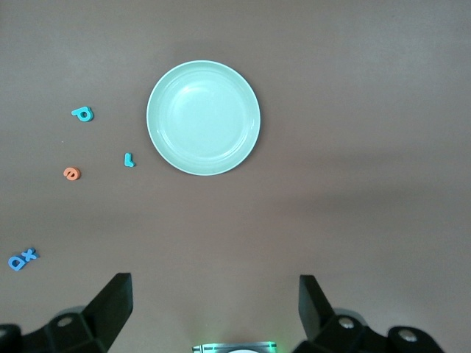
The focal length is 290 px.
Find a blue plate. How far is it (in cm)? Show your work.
Position in the image: (203, 110)
Opposite edges: (203, 60), (203, 175)
Size in the image = 175 − 60 = 115 px
Actual size ≈ 20.0 cm
Distance = focal length × actual size / size in the image = 290 × 20.0 / 115 = 50.4 cm
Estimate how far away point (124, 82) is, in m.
0.50
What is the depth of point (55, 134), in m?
0.53
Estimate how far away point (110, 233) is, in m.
0.58
